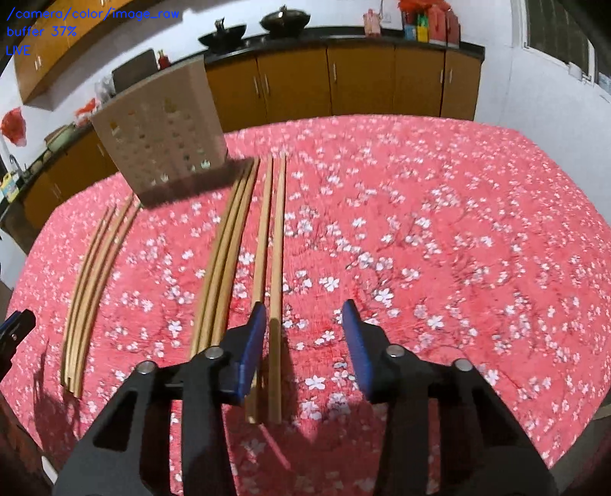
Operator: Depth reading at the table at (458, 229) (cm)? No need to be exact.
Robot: 17 cm
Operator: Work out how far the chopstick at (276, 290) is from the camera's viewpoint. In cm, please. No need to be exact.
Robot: 15 cm
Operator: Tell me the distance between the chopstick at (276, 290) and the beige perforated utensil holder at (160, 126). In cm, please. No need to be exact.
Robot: 19 cm
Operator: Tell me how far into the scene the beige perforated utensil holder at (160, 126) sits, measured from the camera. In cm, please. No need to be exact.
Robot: 18 cm
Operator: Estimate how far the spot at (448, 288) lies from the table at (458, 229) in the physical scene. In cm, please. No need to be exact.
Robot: 6 cm
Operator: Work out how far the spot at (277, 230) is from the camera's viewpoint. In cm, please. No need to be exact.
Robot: 19 cm
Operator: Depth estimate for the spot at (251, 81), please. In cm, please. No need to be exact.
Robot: 103 cm
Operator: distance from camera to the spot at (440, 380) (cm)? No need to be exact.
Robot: 6 cm
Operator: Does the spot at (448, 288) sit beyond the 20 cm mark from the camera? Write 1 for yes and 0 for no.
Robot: 0
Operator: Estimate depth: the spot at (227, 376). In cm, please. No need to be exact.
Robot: 7 cm
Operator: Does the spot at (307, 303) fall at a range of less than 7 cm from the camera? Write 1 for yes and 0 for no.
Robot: 0
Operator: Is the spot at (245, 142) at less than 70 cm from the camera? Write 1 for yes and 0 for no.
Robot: 1
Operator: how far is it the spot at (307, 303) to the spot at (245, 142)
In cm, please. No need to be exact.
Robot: 27 cm
